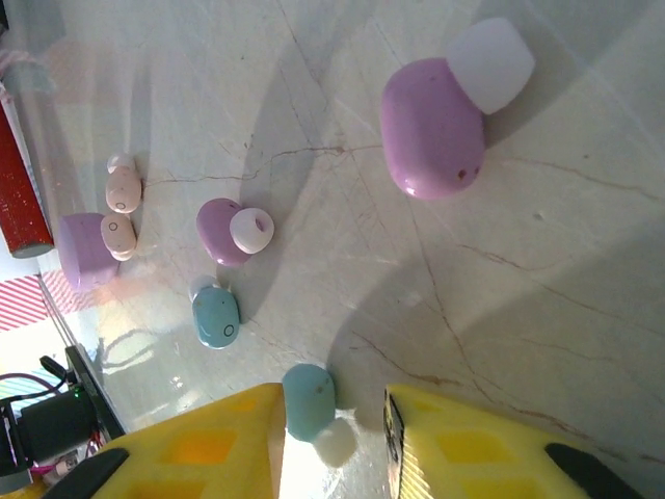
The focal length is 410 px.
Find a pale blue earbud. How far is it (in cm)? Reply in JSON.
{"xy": [310, 400], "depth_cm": 10.8}
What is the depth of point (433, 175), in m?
0.06
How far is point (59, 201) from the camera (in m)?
0.36
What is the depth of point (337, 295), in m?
0.10
